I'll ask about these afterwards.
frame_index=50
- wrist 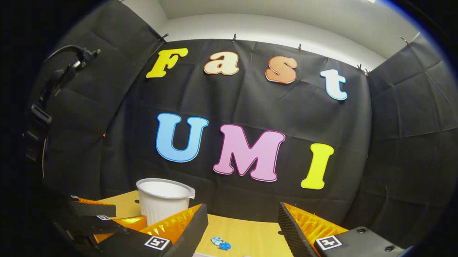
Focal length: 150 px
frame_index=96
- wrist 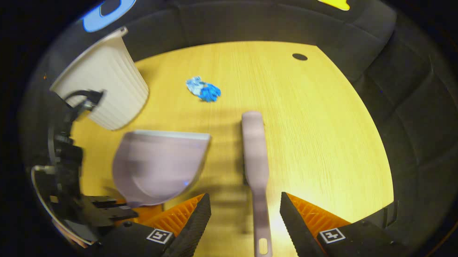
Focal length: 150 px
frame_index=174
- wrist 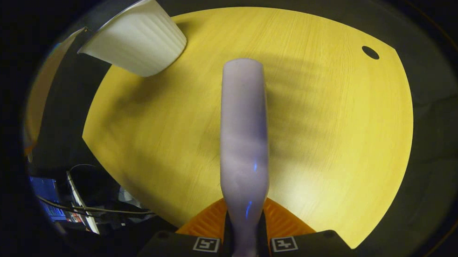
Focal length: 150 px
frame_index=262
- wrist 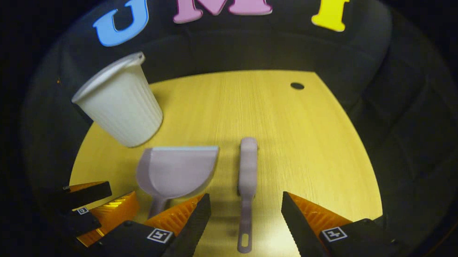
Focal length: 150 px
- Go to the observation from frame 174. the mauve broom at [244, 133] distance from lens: 9.9cm.
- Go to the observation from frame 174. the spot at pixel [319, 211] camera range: 13.7cm.
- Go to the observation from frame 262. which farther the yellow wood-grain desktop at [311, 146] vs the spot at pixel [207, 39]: The spot at pixel [207, 39].
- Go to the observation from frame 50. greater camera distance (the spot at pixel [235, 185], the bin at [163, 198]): The spot at pixel [235, 185].
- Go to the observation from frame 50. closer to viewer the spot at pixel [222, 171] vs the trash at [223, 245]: The trash at [223, 245].
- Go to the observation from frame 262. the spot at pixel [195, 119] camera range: 41.7cm.
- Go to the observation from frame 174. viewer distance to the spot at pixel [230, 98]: 10.8cm.
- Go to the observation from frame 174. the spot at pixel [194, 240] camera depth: 5.9cm.
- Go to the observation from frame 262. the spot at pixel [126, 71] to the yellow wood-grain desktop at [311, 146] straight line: 48.3cm.
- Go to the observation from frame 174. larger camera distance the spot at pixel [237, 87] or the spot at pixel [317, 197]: The spot at pixel [317, 197].
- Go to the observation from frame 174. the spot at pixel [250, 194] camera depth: 9.0cm.
